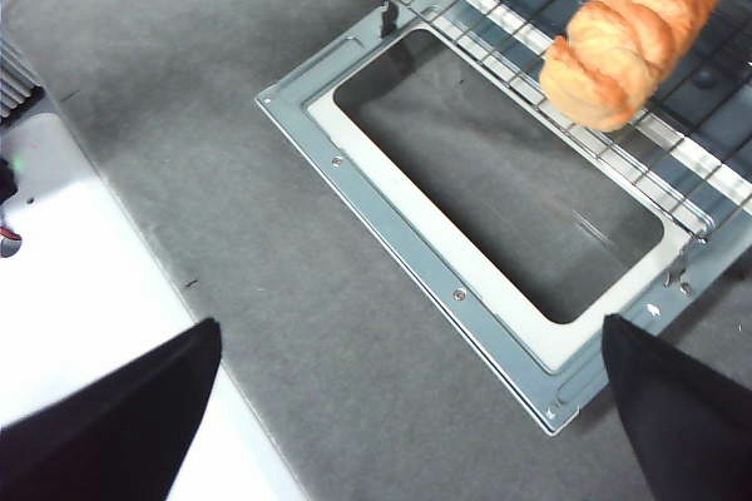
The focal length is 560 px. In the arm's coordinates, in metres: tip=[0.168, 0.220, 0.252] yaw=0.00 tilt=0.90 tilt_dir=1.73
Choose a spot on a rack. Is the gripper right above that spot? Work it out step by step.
Rack: at (669, 157)
Where the gripper would land: (489, 449)
Gap right in the image ≈ 0.120 m
Gap up in the image ≈ 0.155 m
Image right, in the arm's axes = (cos(yaw), sin(yaw)) = (cos(0.00), sin(0.00)) = (1.000, 0.000)
Image up, in the arm's axes = (-sin(yaw), cos(yaw)) = (0.000, 1.000)
Move = gap right × image right + gap up × image up = 0.120 × (1.000, 0.000) + 0.155 × (0.000, 1.000) = (0.120, 0.155) m
New position = tip + move = (0.168, 0.220) + (0.120, 0.155) = (0.288, 0.375) m
Length of the move = √(0.120² + 0.155²) = 0.196 m
Lined up (within 0.02 m)? 0.196 ≥ 0.02, so no
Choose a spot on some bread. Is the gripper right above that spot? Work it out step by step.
Bread: at (644, 18)
Where the gripper would land: (489, 449)
Gap right in the image ≈ 0.097 m
Gap up in the image ≈ 0.183 m
Image right, in the arm's axes = (cos(yaw), sin(yaw)) = (cos(0.00), sin(0.00)) = (1.000, 0.000)
Image up, in the arm's axes = (-sin(yaw), cos(yaw)) = (0.000, 1.000)
Move = gap right × image right + gap up × image up = 0.097 × (1.000, 0.000) + 0.183 × (0.000, 1.000) = (0.097, 0.183) m
New position = tip + move = (0.168, 0.220) + (0.097, 0.183) = (0.265, 0.403) m
Length of the move = √(0.097² + 0.183²) = 0.207 m
Lined up (within 0.02 m)? 0.207 ≥ 0.02, so no
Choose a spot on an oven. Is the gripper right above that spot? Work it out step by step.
Oven: at (539, 224)
Where the gripper would land: (489, 449)
Gap right in the image ≈ 0.042 m
Gap up in the image ≈ 0.137 m
Image right, in the arm's axes = (cos(yaw), sin(yaw)) = (cos(0.00), sin(0.00)) = (1.000, 0.000)
Image up, in the arm's axes = (-sin(yaw), cos(yaw)) = (0.000, 1.000)
Move = gap right × image right + gap up × image up = 0.042 × (1.000, 0.000) + 0.137 × (0.000, 1.000) = (0.042, 0.137) m
New position = tip + move = (0.168, 0.220) + (0.042, 0.137) = (0.210, 0.357) m
Length of the move = √(0.042² + 0.137²) = 0.143 m
Lined up (within 0.02 m)? 0.143 ≥ 0.02, so no
